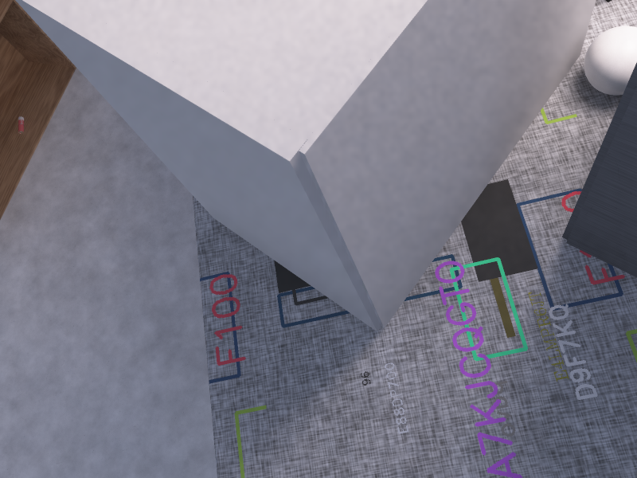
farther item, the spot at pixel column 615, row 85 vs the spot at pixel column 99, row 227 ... spot at pixel column 99, row 227
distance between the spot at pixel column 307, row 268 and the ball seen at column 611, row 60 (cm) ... 35.7
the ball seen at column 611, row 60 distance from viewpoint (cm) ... 57.9
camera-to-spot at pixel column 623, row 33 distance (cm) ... 57.8
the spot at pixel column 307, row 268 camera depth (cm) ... 52.8
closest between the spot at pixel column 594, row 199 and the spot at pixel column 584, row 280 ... spot at pixel column 594, row 199
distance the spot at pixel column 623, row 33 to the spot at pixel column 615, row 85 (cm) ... 4.8
